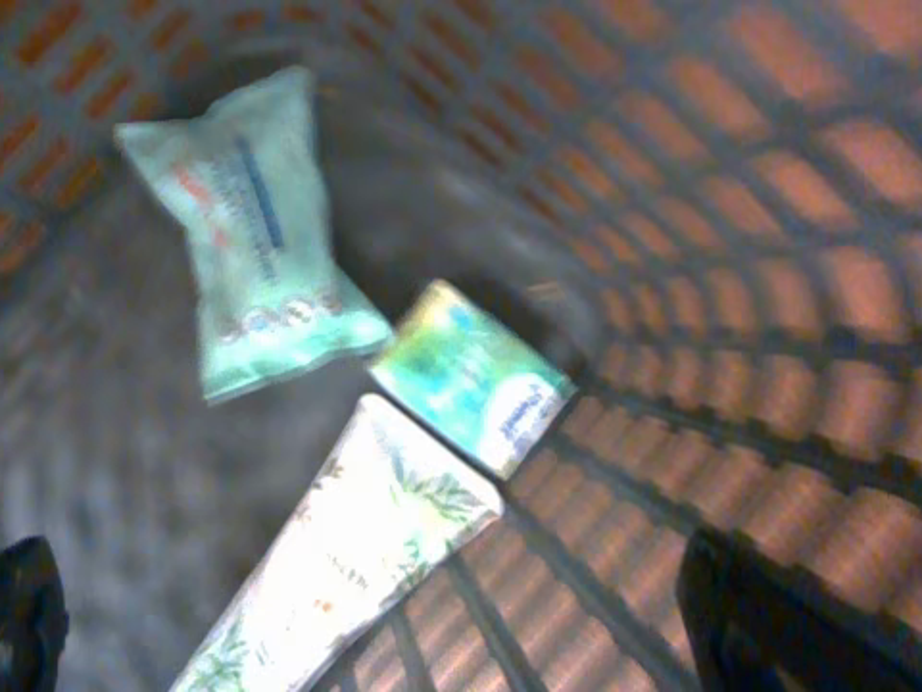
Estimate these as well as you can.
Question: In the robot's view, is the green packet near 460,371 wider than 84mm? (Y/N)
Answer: N.

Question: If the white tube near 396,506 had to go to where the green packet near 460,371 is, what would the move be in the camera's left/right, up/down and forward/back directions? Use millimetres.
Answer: Right by 27mm, then up by 58mm, then back by 4mm.

